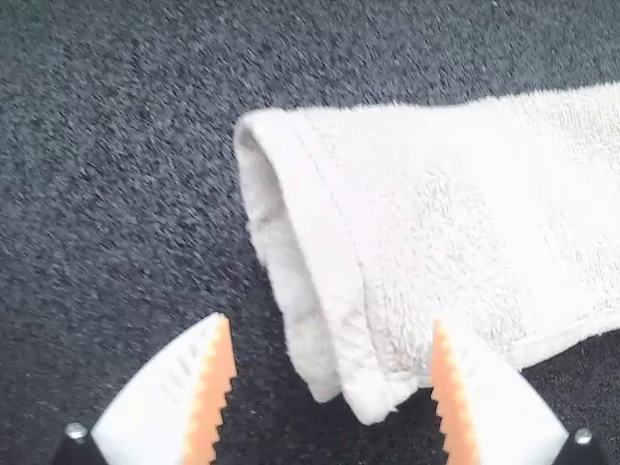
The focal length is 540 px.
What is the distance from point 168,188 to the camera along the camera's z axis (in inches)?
8.47

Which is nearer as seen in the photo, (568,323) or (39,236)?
(568,323)

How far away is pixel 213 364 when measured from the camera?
118 millimetres

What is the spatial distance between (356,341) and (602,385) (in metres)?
0.163

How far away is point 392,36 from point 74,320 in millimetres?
197

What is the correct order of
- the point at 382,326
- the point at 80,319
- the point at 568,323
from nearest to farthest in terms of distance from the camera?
the point at 382,326 < the point at 568,323 < the point at 80,319

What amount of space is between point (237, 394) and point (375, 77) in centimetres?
15.2

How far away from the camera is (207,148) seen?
0.220 meters

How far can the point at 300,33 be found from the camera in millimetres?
235

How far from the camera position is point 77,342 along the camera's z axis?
199 mm

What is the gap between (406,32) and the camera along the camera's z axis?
0.799 ft

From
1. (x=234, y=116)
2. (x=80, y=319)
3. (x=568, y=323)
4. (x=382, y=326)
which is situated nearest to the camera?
(x=382, y=326)

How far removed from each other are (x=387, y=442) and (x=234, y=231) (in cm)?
10.9

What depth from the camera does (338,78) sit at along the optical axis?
0.767 feet

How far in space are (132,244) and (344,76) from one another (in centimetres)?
12.0

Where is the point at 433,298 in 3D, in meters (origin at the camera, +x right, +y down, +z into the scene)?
(0.027, 0.016, 0.149)

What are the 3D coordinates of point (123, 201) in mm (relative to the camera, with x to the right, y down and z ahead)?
(-92, -17, 211)

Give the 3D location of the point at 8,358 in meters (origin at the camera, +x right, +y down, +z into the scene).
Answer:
(-0.150, 0.053, 0.192)

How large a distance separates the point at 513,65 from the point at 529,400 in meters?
0.203

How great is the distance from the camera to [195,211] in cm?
21.5

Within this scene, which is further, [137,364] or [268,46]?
[268,46]

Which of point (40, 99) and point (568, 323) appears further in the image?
point (40, 99)

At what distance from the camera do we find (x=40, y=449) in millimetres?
186
